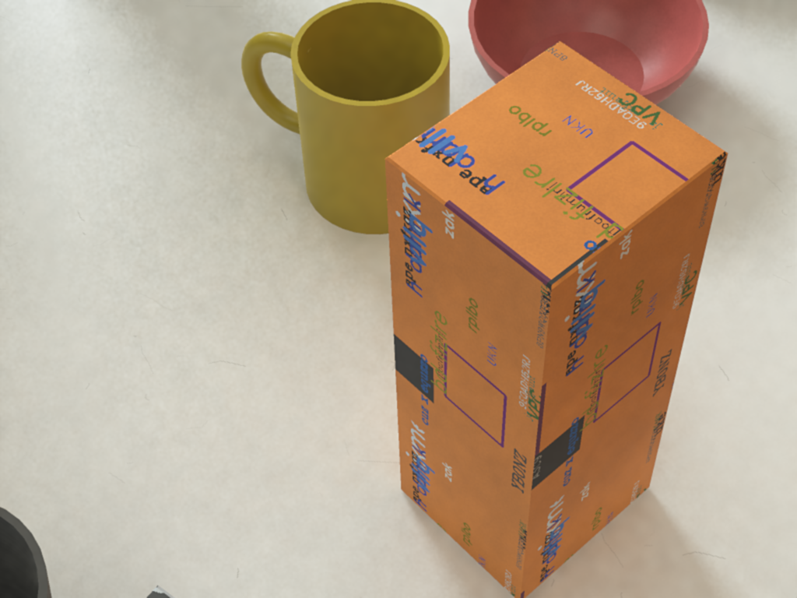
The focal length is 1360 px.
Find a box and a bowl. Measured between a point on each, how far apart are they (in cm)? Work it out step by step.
Box: pixel (542, 307), depth ~ 39.2 cm
Bowl: pixel (598, 34), depth ~ 74.0 cm
Difference in the image plane ~ 16.1 cm
Depth difference = 74.0 - 39.2 = 34.8 cm
Straight-line distance = sqrt(difference in the image plane**2 + depth difference**2) = sqrt(16.1**2 + 34.8**2) = 38.3 cm
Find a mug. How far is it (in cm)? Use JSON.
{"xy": [358, 69], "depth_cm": 66.8}
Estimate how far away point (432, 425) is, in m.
0.507
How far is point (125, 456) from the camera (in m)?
0.588
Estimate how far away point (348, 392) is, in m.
0.605
